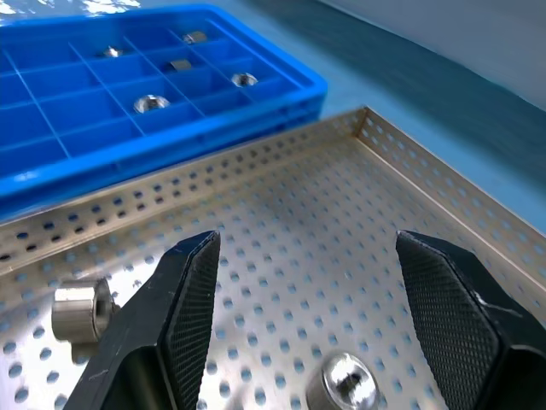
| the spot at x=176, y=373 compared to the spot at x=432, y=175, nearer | spot at x=176, y=373 |
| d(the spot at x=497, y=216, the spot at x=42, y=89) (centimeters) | 43 |
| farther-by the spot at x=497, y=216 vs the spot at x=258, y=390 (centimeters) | 10 |
